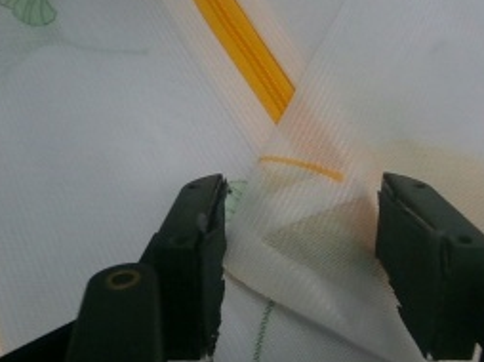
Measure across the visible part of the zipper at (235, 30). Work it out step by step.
True size ≈ 1.3 cm
Opposite edges: (220, 41), (250, 21)
Apparent size = √((250 − 220)² + (41 − 21)²) = 36 px
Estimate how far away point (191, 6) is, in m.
0.139
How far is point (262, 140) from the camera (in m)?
0.122
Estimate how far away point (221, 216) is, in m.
0.090
